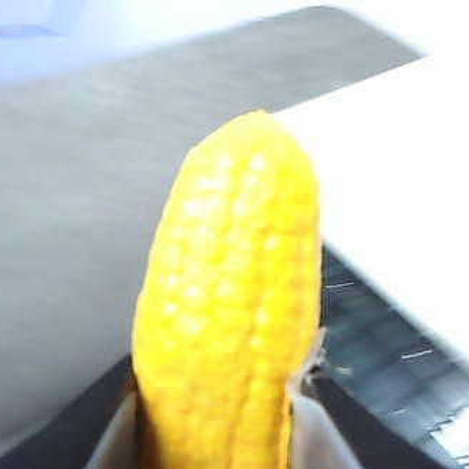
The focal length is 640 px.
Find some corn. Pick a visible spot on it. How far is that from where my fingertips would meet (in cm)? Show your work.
Where the fingertips would meet: at (216, 371), depth: about 13.4 cm
Corn: at (228, 294), depth: about 11.1 cm
Ahead = object depth - fingertip depth = 11.1 - 13.4 = -2.3 cm
Right of the fingertips: about 0.2 cm
Down from the fingertips: about -1.8 cm
Straight-line distance = sqrt(ahead^2 + right^2 + down^2) = sqrt((-2.3)^2 + 0.2^2 + (-1.8)^2) = 2.9 cm
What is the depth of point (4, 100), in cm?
70.4
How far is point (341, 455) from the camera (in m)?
0.093
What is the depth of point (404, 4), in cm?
84.3
